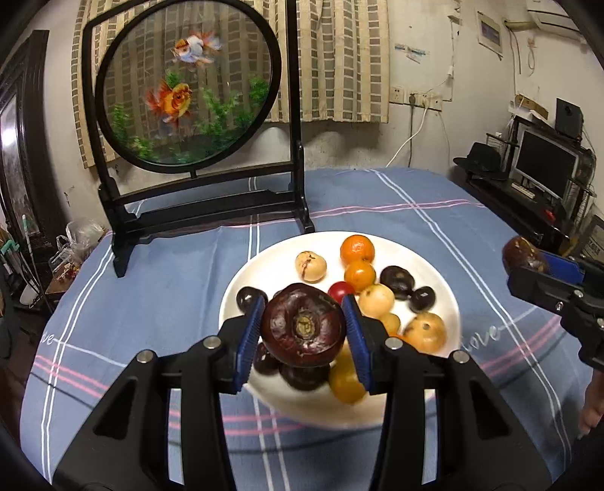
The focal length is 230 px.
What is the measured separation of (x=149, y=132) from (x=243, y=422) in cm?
38.8

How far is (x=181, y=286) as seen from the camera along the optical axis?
0.283m

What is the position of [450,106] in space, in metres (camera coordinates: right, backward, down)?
(0.804, -0.906, -0.718)

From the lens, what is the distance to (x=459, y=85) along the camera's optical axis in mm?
830

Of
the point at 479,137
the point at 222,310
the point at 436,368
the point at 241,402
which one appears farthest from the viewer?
the point at 479,137

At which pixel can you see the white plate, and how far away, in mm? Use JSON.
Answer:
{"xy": [433, 271], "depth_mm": 251}

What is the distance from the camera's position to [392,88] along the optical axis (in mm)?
852

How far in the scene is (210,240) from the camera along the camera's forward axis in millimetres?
369

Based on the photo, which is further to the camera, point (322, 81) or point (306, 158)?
point (306, 158)

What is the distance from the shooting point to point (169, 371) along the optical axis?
62mm

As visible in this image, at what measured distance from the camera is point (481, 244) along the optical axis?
31.1cm

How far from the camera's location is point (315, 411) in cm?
14.5

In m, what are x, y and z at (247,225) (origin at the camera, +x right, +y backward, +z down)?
(-0.097, -0.409, -0.025)

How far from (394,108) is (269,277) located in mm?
1030

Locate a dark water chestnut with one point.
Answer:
(304, 326)

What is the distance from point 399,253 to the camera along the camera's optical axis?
293 millimetres

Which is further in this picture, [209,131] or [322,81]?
[322,81]

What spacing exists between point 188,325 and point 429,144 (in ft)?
4.162

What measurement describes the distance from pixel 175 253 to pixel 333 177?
380 mm
